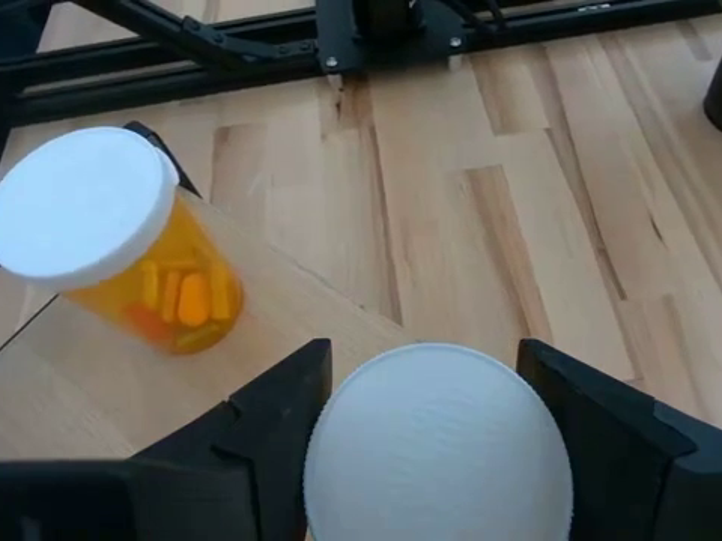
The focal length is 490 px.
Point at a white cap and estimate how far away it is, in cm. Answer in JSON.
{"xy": [81, 200], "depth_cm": 11.8}
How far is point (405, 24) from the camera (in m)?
0.414
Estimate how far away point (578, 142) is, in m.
0.381
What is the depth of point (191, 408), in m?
0.160
